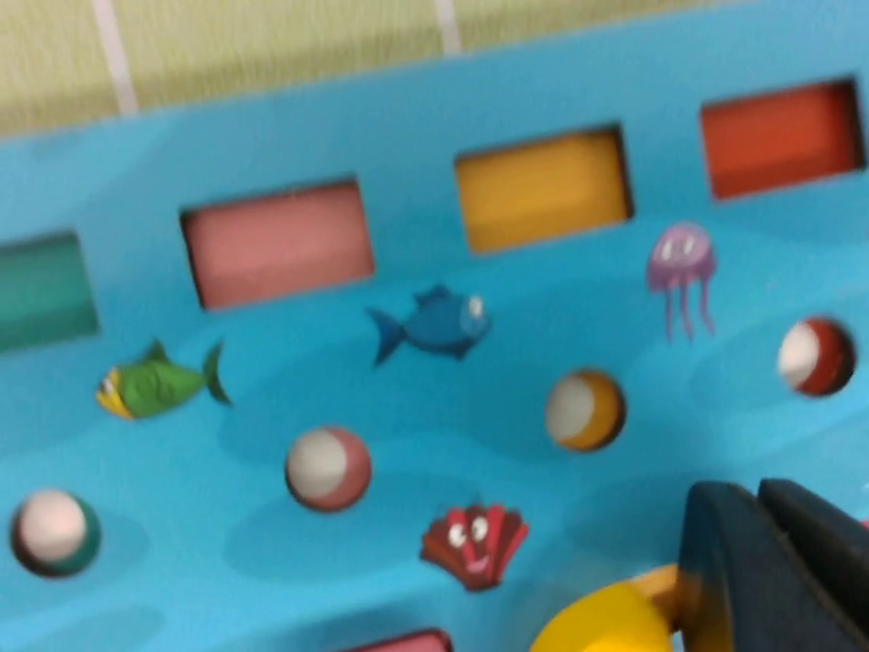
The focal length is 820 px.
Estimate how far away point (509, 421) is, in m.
0.125
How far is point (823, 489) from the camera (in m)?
0.132
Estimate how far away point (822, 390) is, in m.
0.132
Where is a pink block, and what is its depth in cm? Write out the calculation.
Location: (269, 247)
Edges: (191, 261), (365, 230)
Span in pixels = √((365 - 191)² + (261 - 230)²) = 177 px
Physical span ≈ 2.6 cm
Distance = focal length × physical span / span in pixels = 820 × 2.6 / 177 = 12.0 cm
